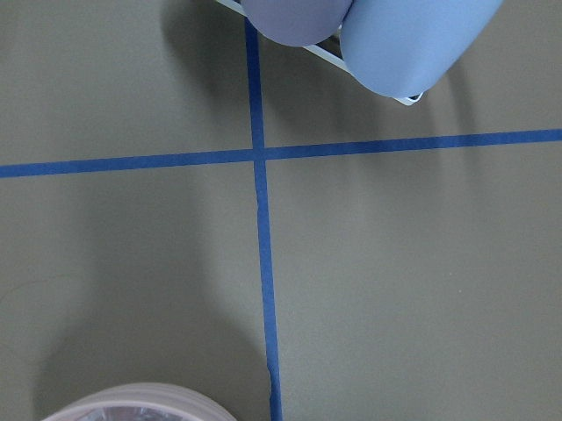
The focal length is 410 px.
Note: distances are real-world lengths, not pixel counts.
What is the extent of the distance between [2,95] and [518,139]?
0.43 meters

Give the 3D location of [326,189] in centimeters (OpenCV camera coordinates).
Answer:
(3.7, -1.6, 34.3)

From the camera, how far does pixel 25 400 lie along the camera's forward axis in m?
0.34

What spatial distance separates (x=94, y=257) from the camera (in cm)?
33.9

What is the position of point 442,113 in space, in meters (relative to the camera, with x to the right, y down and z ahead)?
(0.135, -0.081, 0.343)

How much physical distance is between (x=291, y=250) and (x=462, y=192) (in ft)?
0.51

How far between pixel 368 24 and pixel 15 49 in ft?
0.94

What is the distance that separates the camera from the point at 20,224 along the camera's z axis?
33.6 cm

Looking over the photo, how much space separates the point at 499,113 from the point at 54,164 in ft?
1.23

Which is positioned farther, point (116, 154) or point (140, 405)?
point (116, 154)

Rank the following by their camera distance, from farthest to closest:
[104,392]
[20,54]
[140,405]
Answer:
1. [20,54]
2. [104,392]
3. [140,405]

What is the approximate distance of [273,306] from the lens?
1.132 ft

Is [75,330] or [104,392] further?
[75,330]

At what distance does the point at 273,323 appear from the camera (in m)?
0.35

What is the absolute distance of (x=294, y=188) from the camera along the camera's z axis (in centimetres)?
34.2

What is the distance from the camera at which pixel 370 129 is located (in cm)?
34.2

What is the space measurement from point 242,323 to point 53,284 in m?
0.16

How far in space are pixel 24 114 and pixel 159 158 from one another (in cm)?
11.6

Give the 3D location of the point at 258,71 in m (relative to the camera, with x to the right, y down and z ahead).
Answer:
(-0.020, -0.115, 0.338)

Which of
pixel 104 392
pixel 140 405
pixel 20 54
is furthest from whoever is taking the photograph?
pixel 20 54

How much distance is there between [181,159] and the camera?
1.110 feet

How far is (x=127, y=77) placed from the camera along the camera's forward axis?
1.098 feet

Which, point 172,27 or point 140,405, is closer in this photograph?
point 140,405
